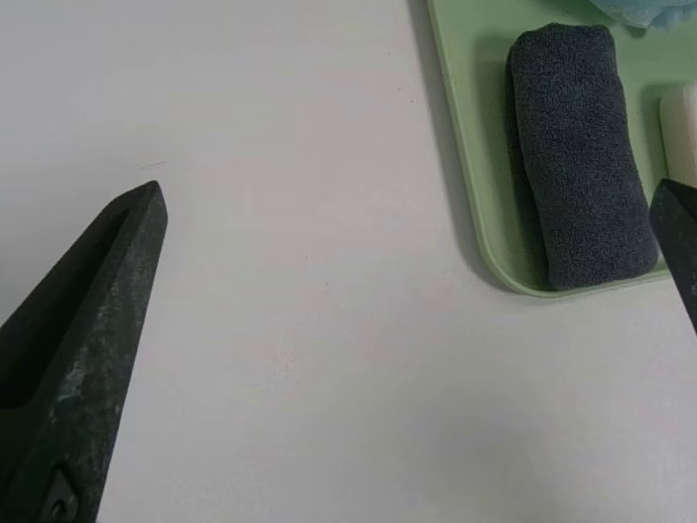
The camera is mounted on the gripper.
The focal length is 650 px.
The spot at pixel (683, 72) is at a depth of 0.36 m.
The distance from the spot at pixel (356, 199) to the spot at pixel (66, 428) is 0.24 m.
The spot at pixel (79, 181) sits 0.29 m from the camera.
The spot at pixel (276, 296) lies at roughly 0.30 m from the camera.
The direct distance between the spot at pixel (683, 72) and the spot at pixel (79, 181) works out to 0.33 m.
